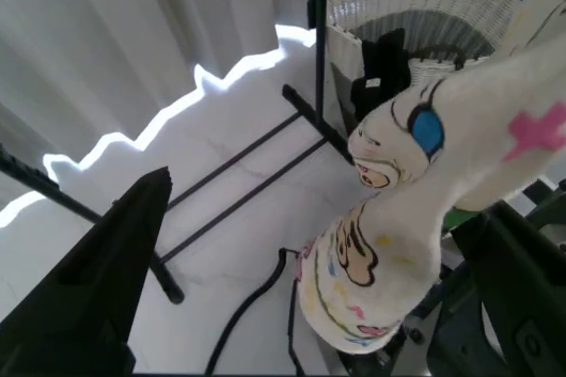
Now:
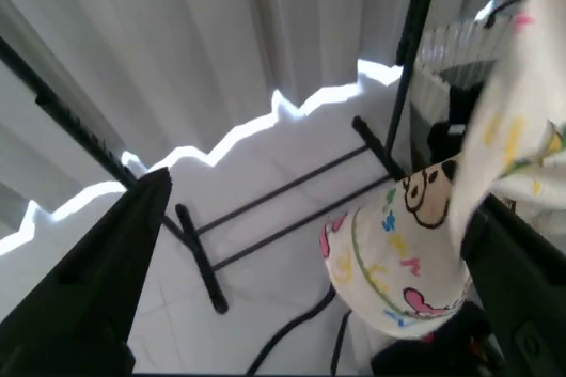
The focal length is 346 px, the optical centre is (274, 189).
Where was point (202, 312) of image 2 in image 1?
[158, 305]
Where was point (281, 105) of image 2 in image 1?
[205, 79]
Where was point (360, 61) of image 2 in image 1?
[278, 26]
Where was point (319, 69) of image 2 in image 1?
[238, 39]
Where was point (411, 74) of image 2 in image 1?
[325, 36]
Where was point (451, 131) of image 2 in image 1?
[367, 86]
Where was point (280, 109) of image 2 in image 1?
[204, 83]
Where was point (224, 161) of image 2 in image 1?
[155, 144]
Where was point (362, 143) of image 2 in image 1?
[294, 111]
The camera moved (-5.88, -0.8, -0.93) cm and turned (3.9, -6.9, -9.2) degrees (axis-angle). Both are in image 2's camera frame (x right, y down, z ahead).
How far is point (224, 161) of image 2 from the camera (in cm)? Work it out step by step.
Match in image 1: (155, 144)
Lens distortion: small
Without the rotation = (155, 144) rotated by (-3.9, 6.9, 9.2) degrees = (207, 154)
Parallax in x = 207 - 224 = -17 px
Pixels from centre = 207 - 274 = -67 px
Depth = (focal length * move right - pixels from centre * move ahead) / parallax = (346 * (-5.88) - (-67) * (-0.93)) / (-17) = (-2034.48 - 62.31) / (-17) = -2096.79 / (-17) = 123.3 cm
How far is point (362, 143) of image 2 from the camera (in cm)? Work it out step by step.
Match in image 1: (294, 111)
Lens distortion: small
Without the rotation = (294, 111) rotated by (-3.9, 6.9, 9.2) degrees = (346, 142)
Parallax in x = 346 - 362 = -16 px
Pixels from centre = 346 - 274 = 72 px
Depth = (focal length * move right - pixels from centre * move ahead) / parallax = (346 * (-5.88) - 72 * (-0.93)) / (-16) = (-2034.48 - (-66.96)) / (-16) = -1967.52 / (-16) = 123.0 cm
